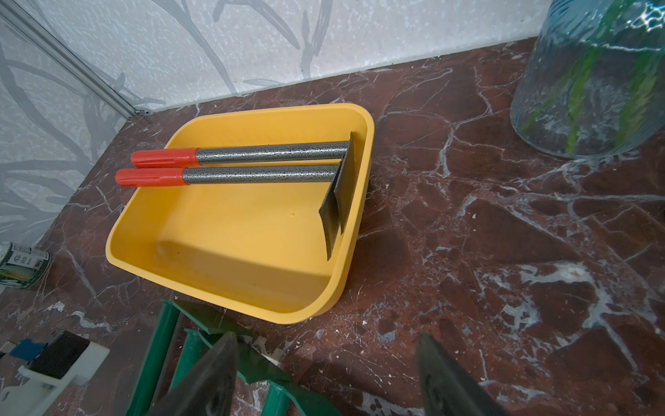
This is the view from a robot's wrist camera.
Where would you grab the red grip near (165,158), its right or left side, to pull it in toward the middle of the image? Answer: right
To slide the red grip near (165,158) toward the centre of the photo, which side of it should you push on, left or right? Answer: left
